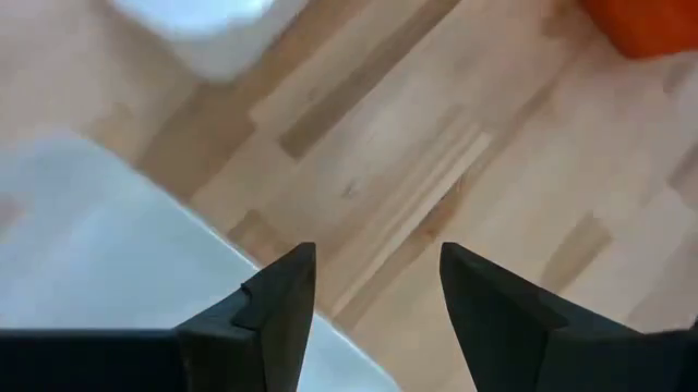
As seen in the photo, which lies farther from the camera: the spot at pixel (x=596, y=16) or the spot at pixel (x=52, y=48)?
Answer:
The spot at pixel (x=596, y=16)
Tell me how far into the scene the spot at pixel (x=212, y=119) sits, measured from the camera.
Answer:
8.7 in
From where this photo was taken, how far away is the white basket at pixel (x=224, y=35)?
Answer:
8.9 in
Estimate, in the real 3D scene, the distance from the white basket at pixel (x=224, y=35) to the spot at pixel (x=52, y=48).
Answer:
3.8 in
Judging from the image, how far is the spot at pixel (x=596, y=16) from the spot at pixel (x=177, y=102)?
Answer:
12.6 in
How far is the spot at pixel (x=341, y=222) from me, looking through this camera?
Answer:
9.3 in
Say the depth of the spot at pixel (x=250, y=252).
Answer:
8.8 in
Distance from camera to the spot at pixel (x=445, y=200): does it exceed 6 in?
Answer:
Yes
